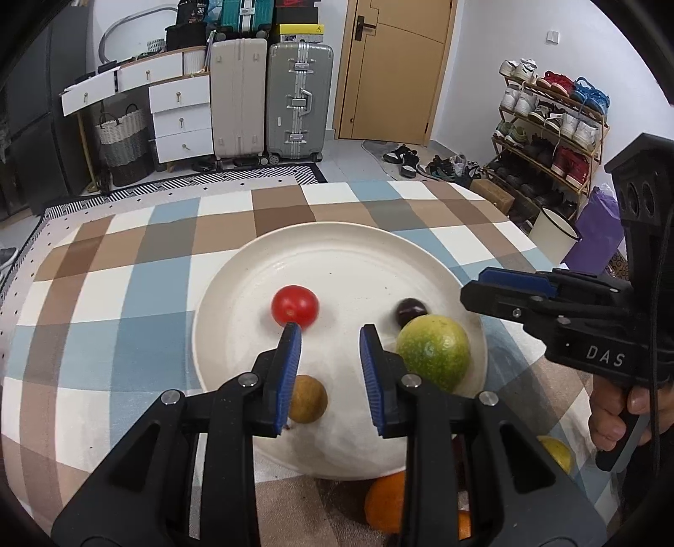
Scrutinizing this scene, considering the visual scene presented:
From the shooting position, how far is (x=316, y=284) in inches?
8.19

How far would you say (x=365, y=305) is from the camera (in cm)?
19.8

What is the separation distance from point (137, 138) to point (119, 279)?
1.52m

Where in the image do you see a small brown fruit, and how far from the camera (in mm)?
[308, 399], 121 mm

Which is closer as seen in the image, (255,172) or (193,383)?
(193,383)

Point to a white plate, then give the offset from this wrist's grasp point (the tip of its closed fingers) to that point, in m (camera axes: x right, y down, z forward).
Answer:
[337, 253], offset (0.007, -0.045, 0.099)

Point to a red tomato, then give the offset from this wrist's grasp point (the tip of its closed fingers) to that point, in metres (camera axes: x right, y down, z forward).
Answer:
(294,306), offset (-0.021, -0.010, 0.019)

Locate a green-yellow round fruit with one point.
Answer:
(434,352)

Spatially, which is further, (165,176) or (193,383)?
(165,176)

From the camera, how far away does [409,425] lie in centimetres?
6.7

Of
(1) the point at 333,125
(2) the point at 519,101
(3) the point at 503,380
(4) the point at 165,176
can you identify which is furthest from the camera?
(1) the point at 333,125

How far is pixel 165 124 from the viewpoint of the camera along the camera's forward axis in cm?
109.4

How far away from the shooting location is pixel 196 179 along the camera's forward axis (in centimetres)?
128.8

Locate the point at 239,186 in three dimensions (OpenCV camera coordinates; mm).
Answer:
(-473, -407, 1257)

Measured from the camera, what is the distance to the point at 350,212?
29.7cm

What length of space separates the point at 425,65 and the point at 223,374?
2.56 meters

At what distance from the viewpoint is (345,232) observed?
231 millimetres

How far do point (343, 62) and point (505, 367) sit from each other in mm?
2150

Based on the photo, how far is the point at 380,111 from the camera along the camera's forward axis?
195.1cm

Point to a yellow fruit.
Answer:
(558, 452)

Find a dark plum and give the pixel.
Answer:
[410, 312]

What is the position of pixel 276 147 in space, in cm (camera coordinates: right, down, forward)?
(-31.6, -70.1, 141.5)

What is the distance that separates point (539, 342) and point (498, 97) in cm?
211.3
